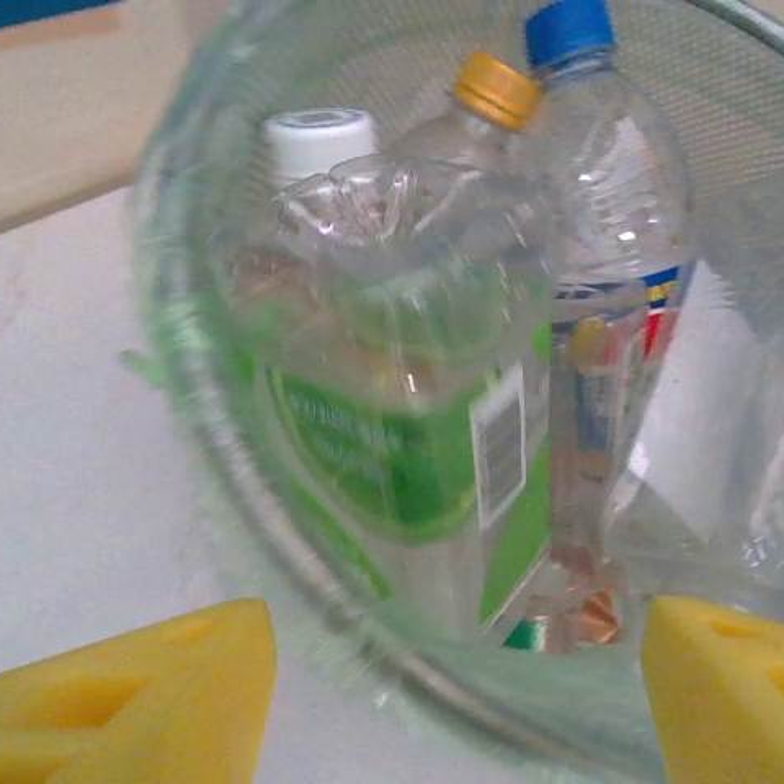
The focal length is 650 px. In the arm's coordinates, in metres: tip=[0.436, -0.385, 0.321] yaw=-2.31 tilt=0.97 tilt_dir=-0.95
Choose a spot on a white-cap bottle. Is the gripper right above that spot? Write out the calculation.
White-cap bottle: pixel (317, 139)
Where the gripper would land: (426, 646)
Gap right in the picture ≈ -0.027 m
Gap up in the picture ≈ 0.125 m
Picture right, in the arm's axes = (cos(yaw), sin(yaw)) = (cos(-2.31), sin(-2.31)) = (-0.674, -0.739)
Picture up, in the arm's axes = (-sin(yaw), cos(yaw)) = (0.739, -0.674)
Move = gap right × picture right + gap up × picture up = -0.027 × (-0.674, -0.739) + 0.125 × (0.739, -0.674) = (0.111, -0.064) m
Goal = tip + move = (0.436, -0.385) + (0.111, -0.064) = (0.547, -0.449) m
Distance to move = √(0.111² + (-0.064)²) = 0.128 m
Lined up (within 0.02 m)? 0.128 ≥ 0.02, so no
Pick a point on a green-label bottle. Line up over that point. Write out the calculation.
Green-label bottle: pixel (415, 441)
Where the gripper would land: (426, 646)
Gap right in the picture ≈ -0.003 m
Gap up in the picture ≈ 0.035 m
Picture right, in the arm's axes = (cos(yaw), sin(yaw)) = (cos(-2.31), sin(-2.31)) = (-0.674, -0.739)
Picture up, in the arm's axes = (-sin(yaw), cos(yaw)) = (0.739, -0.674)
Move = gap right × picture right + gap up × picture up = -0.003 × (-0.674, -0.739) + 0.035 × (0.739, -0.674) = (0.028, -0.021) m
Goal = tip + move = (0.436, -0.385) + (0.028, -0.021) = (0.464, -0.406) m
Distance to move = √(0.028² + (-0.021)²) = 0.035 m
Lined up to begin with (within 0.02 m)? 0.035 ≥ 0.02, so no
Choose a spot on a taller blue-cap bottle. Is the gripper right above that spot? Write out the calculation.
Taller blue-cap bottle: pixel (611, 196)
Where the gripper would land: (426, 646)
Gap right in the picture ≈ 0.077 m
Gap up in the picture ≈ 0.159 m
Picture right, in the arm's axes = (cos(yaw), sin(yaw)) = (cos(-2.31), sin(-2.31)) = (-0.674, -0.739)
Picture up, in the arm's axes = (-sin(yaw), cos(yaw)) = (0.739, -0.674)
Move = gap right × picture right + gap up × picture up = 0.077 × (-0.674, -0.739) + 0.159 × (0.739, -0.674) = (0.066, -0.164) m
Goal = tip + move = (0.436, -0.385) + (0.066, -0.164) = (0.502, -0.549) m
Distance to move = √(0.066² + (-0.164)²) = 0.177 m
Lined up (within 0.02 m)? 0.177 ≥ 0.02, so no
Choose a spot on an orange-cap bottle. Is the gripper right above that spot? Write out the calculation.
Orange-cap bottle: pixel (497, 90)
Where the gripper would land: (426, 646)
Gap right in the picture ≈ 0.031 m
Gap up in the picture ≈ 0.188 m
Picture right, in the arm's axes = (cos(yaw), sin(yaw)) = (cos(-2.31), sin(-2.31)) = (-0.674, -0.739)
Picture up, in the arm's axes = (-sin(yaw), cos(yaw)) = (0.739, -0.674)
Move = gap right × picture right + gap up × picture up = 0.031 × (-0.674, -0.739) + 0.188 × (0.739, -0.674) = (0.118, -0.150) m
Goal = tip + move = (0.436, -0.385) + (0.118, -0.150) = (0.554, -0.535) m
Distance to move = √(0.118² + (-0.150)²) = 0.191 m
Lined up (within 0.02 m)? 0.191 ≥ 0.02, so no
